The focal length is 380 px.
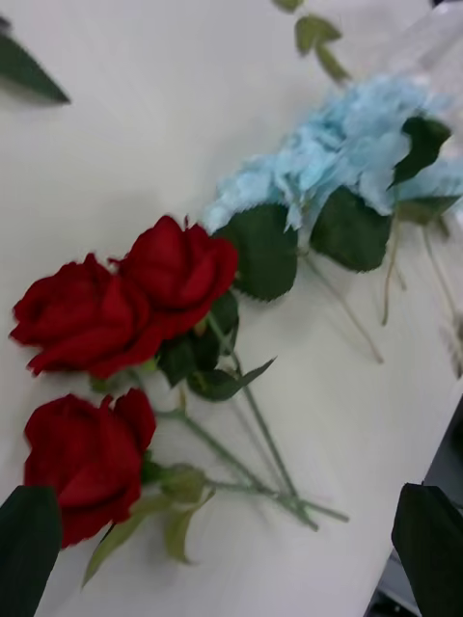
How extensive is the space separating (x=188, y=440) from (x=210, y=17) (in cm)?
44.6

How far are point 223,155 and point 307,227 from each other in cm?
11.4

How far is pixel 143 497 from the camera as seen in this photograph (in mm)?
262

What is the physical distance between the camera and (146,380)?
0.30 m

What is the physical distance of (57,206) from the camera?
28.3cm

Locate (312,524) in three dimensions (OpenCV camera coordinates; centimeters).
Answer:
(8.2, 21.5, 37.2)

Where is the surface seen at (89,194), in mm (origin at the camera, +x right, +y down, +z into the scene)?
(-111, -91, 299)

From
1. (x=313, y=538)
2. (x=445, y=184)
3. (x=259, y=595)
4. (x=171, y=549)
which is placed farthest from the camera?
(x=445, y=184)

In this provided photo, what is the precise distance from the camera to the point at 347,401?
0.44 meters

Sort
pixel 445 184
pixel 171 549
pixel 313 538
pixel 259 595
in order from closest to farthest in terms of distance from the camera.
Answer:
1. pixel 171 549
2. pixel 259 595
3. pixel 313 538
4. pixel 445 184

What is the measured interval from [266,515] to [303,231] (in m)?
0.28

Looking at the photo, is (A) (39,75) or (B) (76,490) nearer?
(B) (76,490)

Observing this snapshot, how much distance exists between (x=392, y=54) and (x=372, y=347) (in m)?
0.45

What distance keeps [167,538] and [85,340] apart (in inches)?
6.68

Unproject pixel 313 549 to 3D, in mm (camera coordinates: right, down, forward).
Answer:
(83, 238, 368)

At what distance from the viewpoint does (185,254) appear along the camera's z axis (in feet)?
0.86

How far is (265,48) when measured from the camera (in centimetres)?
46.3

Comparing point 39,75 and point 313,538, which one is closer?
point 39,75

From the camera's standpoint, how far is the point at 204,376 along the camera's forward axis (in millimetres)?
317

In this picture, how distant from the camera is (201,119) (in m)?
0.38

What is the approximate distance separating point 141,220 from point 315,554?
35.9 cm

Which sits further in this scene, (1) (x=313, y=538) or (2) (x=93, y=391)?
(1) (x=313, y=538)

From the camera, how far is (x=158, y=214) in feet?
1.09
